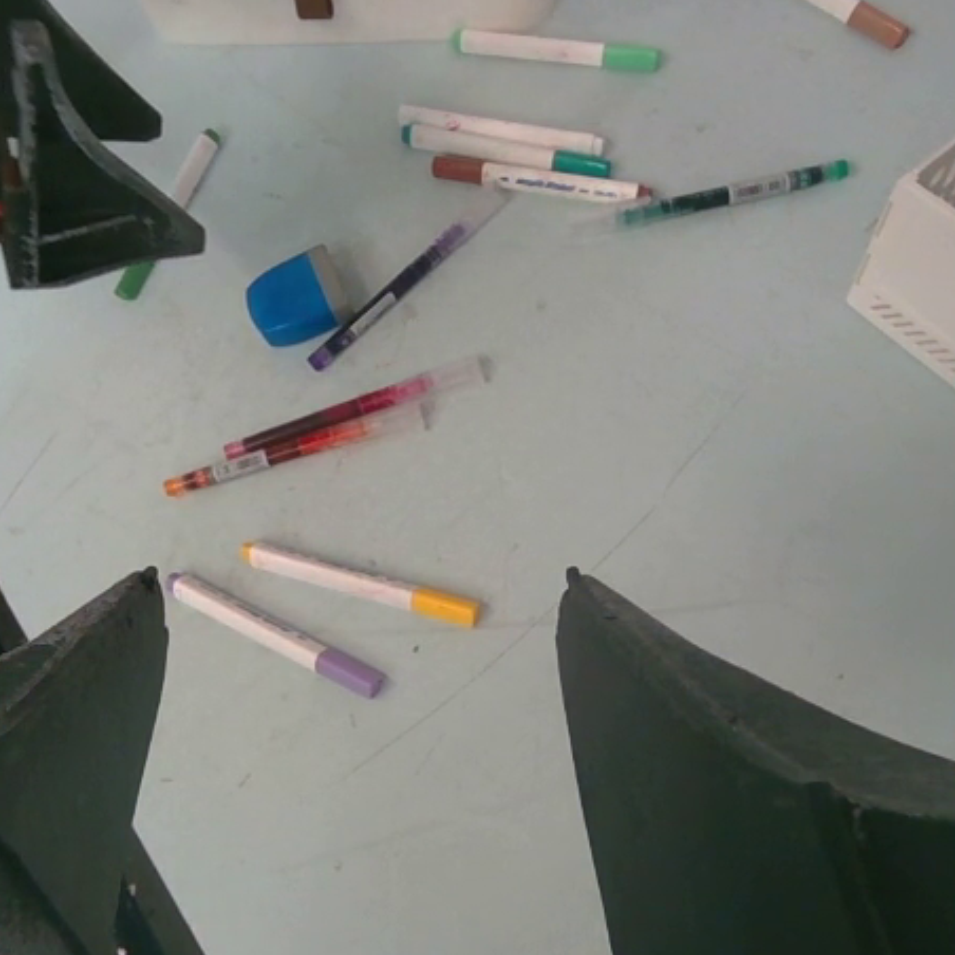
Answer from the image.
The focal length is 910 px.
<question>Suppose the picture is drawn on a screen starting at its bottom row. Which shows up first, the purple pen near 457,233 or the yellow-capped marker near 438,605?</question>
<answer>the yellow-capped marker</answer>
<question>Left or right: which direction should I push the purple-capped marker near 320,658 to widen its gap from the photo's centre line?</question>
<answer>left</answer>
<question>Reading the picture upward from its lower edge, which comes last, the purple-capped marker near 320,658 or the purple pen near 457,233?</question>
<answer>the purple pen</answer>
<question>Sorting the image centre and the purple-capped marker near 320,658 by x ascending, which comes first, the object or the centre?</question>
<answer>the object</answer>
